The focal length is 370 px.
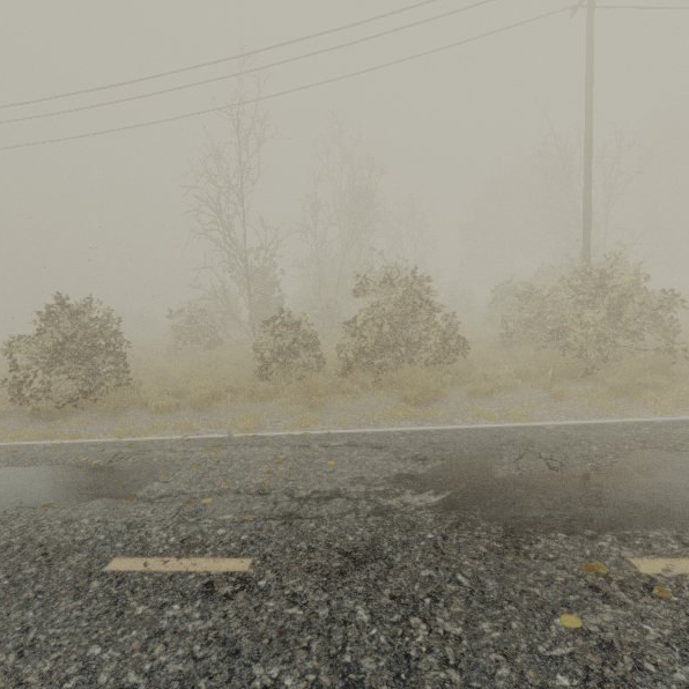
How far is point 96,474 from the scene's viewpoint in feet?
19.1

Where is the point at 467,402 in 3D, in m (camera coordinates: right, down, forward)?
(2.86, 1.37, 8.65)

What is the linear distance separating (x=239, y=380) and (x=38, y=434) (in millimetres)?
4679

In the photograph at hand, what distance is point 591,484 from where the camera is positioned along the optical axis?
453 cm

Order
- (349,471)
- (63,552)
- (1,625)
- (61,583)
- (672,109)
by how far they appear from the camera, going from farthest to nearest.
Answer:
(672,109) > (349,471) > (63,552) > (61,583) > (1,625)

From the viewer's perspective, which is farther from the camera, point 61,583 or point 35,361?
point 35,361

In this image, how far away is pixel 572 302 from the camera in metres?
10.1

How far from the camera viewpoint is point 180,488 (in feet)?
16.9

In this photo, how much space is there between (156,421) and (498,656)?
7.99m

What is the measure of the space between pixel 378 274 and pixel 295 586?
16840mm

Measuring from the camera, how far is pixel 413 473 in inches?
202

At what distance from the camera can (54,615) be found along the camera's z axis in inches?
123

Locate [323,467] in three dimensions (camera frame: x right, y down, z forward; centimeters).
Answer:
(-32, 185, 552)

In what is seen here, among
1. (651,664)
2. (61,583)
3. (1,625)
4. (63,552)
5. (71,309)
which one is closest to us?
(651,664)

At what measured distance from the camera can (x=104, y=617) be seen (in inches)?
121

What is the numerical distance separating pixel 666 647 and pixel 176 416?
934cm

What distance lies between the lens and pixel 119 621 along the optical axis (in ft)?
9.95

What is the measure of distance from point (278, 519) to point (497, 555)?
2.35 metres

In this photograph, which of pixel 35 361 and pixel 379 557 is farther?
pixel 35 361

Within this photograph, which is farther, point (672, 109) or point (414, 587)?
point (672, 109)

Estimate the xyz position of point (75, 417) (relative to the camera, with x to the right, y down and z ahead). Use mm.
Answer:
(-7276, 1996, 9837)

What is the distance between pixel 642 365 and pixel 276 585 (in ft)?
33.6

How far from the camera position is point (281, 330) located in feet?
39.4
